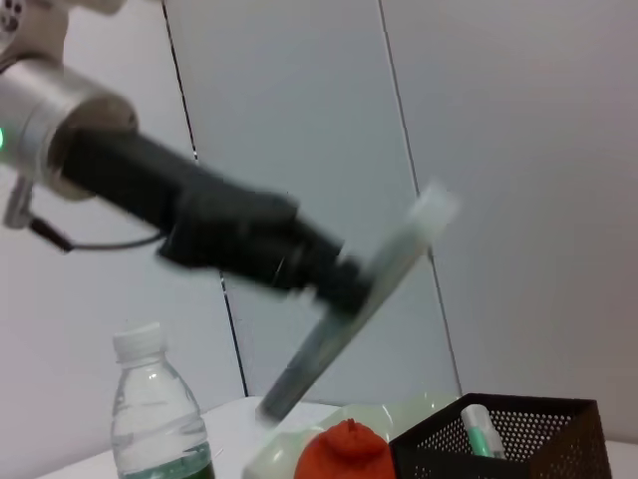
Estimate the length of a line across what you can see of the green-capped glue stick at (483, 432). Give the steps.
Physical span ~ 1.4 cm
Endpoints: (469, 438), (494, 429)
Span in pixels = sqrt((494 - 469)**2 + (438 - 429)**2) = 27 px
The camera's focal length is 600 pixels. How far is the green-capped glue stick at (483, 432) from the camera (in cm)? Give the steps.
Distance = focal length * physical span / span in pixels = 600 * 1.4 / 27 = 31.1 cm
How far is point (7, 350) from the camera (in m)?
0.74
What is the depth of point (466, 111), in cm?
55.9
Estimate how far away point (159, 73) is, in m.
0.89
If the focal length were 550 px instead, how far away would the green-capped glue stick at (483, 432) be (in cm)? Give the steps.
Distance = focal length * physical span / span in pixels = 550 * 1.4 / 27 = 28.5 cm
